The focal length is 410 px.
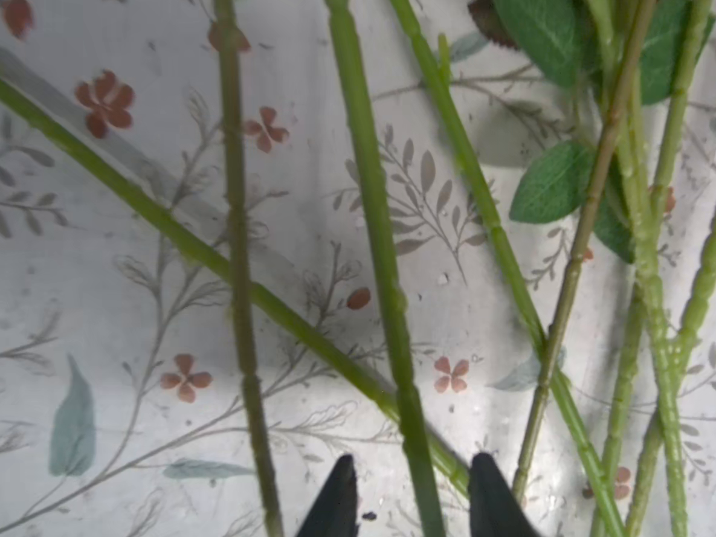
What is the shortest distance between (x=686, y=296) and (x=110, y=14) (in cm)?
19.8

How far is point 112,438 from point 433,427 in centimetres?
10.0

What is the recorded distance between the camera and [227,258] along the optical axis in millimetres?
131

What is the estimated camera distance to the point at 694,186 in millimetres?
121

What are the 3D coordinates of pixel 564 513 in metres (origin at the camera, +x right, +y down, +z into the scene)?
(0.073, 0.080, 0.137)

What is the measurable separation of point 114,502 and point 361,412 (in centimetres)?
8.1

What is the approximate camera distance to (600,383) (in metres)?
0.131

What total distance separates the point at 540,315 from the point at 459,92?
0.238ft

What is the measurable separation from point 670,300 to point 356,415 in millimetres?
112

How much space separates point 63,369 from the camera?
0.138m

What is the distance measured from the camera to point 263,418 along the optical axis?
137mm

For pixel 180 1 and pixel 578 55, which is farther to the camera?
pixel 180 1

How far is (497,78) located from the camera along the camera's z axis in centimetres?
12.0

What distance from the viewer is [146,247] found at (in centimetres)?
13.2

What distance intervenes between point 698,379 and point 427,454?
9.9 centimetres

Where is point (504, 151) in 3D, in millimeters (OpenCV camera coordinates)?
(47, -35, 123)

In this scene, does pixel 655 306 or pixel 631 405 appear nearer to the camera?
pixel 655 306

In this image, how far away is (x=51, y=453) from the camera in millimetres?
141

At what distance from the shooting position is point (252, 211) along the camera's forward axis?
129 mm

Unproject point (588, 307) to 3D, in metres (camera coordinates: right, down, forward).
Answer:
(0.078, 0.012, 0.128)
